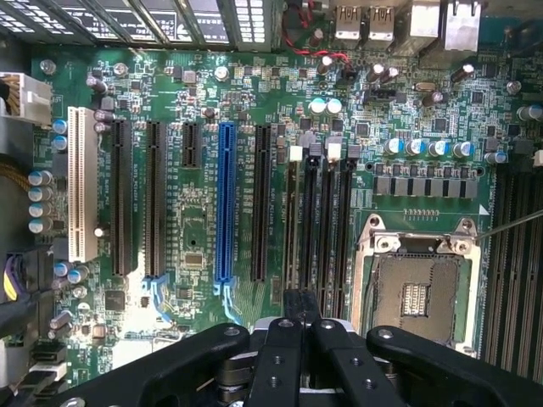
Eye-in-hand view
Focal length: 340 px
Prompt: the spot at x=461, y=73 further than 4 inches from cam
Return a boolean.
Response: True

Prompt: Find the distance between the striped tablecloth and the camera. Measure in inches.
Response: Not in this picture

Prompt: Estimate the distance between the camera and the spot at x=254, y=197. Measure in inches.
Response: 7.6

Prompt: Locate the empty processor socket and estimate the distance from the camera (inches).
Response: x=416, y=292, 7.9 inches

